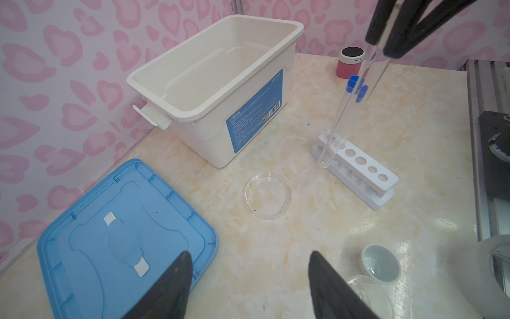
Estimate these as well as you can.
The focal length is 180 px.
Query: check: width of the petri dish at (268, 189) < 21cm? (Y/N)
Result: Y
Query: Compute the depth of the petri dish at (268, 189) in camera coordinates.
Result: 36.3cm
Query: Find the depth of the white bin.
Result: 52.2cm
